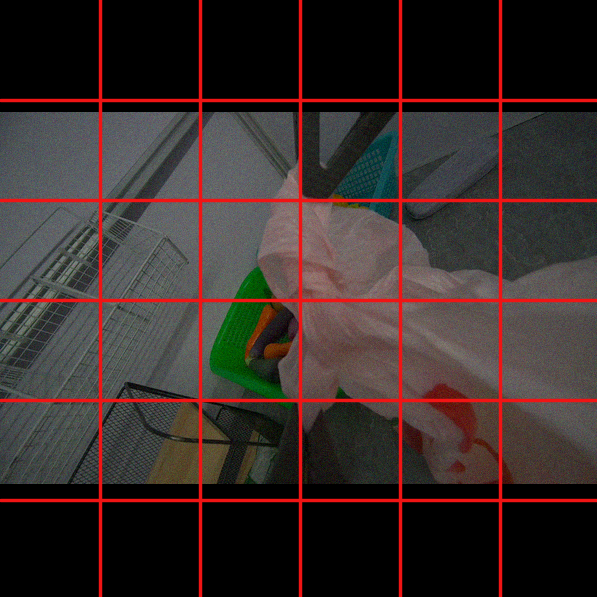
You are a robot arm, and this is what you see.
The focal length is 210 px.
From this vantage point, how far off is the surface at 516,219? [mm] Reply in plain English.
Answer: Roughly 300 millimetres from the viewpoint.
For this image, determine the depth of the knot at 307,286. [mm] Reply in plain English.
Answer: Depth: 81 millimetres.
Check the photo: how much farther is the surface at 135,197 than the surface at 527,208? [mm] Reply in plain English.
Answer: Estimated 90 millimetres.
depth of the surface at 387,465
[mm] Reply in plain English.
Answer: I'd say 262 millimetres.
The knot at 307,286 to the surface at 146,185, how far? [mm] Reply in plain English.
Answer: That's roughly 502 millimetres.
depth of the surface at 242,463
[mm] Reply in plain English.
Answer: Roughly 384 millimetres from the viewpoint.
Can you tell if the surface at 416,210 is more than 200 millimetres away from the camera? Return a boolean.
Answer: true
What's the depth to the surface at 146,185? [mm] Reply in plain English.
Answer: Depth: 419 millimetres.
